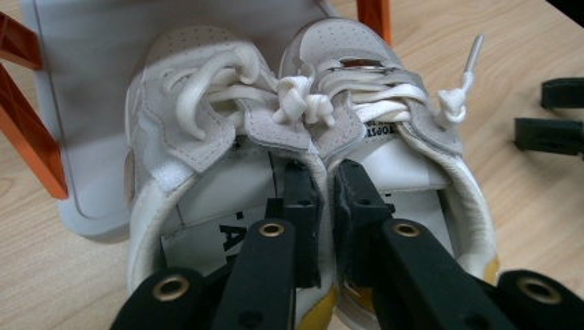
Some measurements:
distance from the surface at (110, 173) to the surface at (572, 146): 30.0 cm
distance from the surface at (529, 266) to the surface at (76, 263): 27.6 cm
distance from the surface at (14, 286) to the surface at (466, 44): 38.2 cm
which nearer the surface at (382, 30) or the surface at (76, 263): the surface at (76, 263)
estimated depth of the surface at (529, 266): 19.0 cm
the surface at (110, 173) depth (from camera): 18.5 cm
